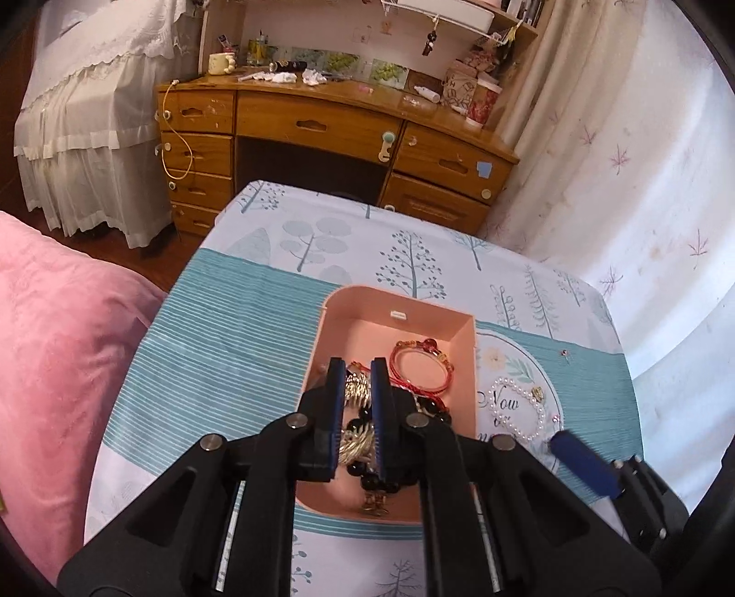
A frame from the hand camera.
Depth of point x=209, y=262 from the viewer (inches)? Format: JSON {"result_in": 10.8}
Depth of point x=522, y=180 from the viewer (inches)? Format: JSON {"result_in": 25.8}
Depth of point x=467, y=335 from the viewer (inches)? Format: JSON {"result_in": 9.5}
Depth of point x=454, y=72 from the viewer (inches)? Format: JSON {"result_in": 33.1}
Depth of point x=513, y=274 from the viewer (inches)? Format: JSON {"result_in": 15.3}
